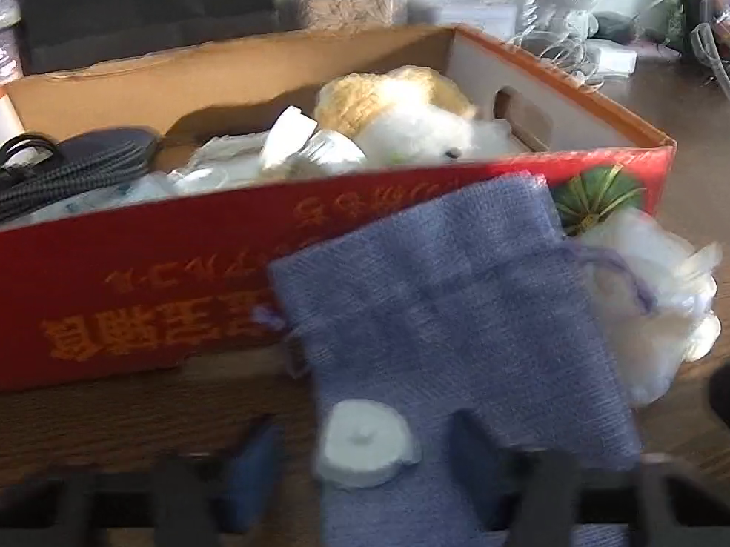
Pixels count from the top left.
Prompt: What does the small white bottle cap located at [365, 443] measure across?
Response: Approx. 30 mm.

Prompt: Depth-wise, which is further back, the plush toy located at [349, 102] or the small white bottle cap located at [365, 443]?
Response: The plush toy.

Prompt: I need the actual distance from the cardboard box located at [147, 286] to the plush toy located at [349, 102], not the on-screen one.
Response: Approx. 151 mm.

